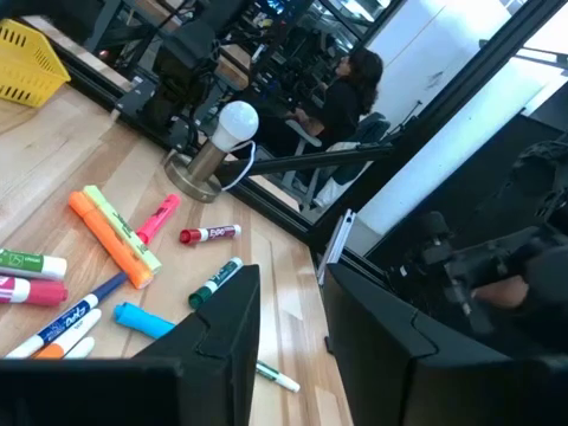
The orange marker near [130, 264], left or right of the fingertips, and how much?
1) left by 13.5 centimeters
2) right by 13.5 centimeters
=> 1
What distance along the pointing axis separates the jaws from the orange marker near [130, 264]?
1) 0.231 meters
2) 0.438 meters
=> 1
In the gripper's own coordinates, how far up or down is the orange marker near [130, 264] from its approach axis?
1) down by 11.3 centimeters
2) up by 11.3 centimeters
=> 1
